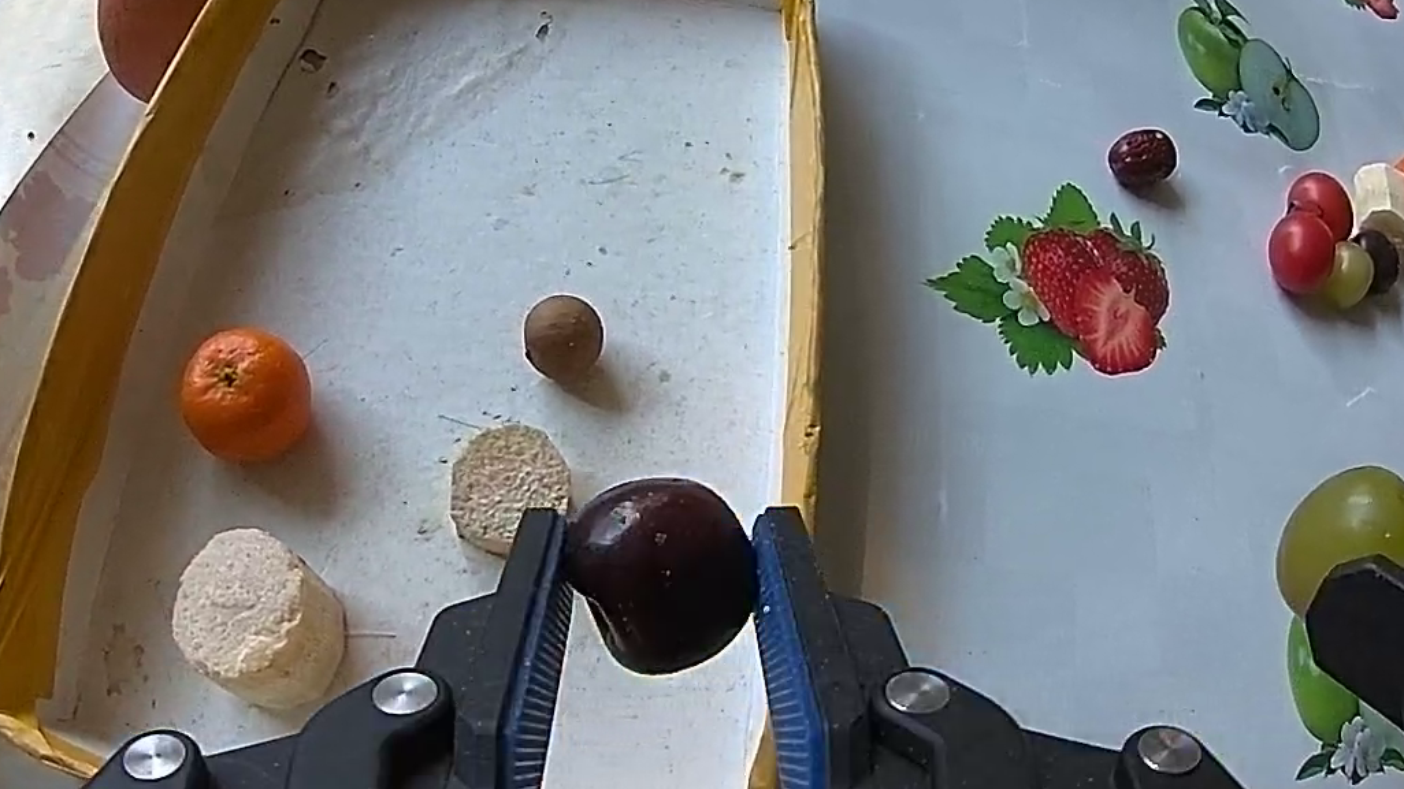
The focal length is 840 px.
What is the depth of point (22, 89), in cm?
32.3
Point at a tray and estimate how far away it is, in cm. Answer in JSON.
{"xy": [810, 186], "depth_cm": 22.1}
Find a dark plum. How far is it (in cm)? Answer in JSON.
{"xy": [663, 576], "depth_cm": 10.9}
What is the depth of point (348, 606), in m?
0.196
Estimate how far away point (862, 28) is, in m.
0.302
